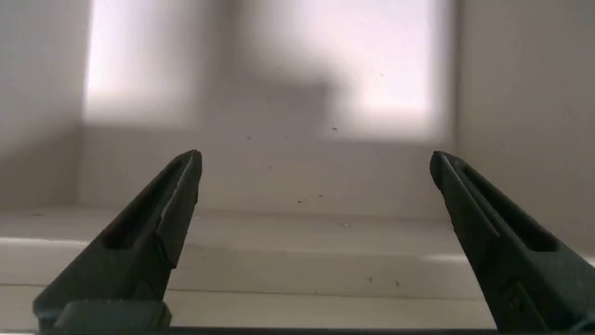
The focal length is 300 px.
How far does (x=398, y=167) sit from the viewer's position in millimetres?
255

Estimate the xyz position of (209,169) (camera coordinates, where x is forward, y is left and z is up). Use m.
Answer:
(0.258, 0.073, -0.003)

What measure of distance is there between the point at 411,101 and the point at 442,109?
1.06 inches

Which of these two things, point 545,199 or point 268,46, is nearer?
point 545,199

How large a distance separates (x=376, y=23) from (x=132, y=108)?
0.690ft

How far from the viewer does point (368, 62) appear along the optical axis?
9.76 inches

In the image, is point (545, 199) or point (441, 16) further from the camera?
point (441, 16)

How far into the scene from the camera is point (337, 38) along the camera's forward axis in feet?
0.809

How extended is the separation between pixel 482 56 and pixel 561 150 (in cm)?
9.1

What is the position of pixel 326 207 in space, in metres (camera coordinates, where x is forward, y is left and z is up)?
(0.258, -0.026, -0.034)

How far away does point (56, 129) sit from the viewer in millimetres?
227

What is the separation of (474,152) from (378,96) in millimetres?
83

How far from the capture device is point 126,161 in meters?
0.256

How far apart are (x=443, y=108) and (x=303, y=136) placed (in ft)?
0.385

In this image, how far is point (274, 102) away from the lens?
25.3cm

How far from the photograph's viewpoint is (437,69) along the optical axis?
24.8cm

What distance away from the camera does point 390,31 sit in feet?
0.805

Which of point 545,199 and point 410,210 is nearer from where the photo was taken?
point 545,199

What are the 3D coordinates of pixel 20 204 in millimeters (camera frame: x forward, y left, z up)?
(202, 182, -25)

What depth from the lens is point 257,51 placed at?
0.250 meters

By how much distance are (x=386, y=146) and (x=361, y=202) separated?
51 mm
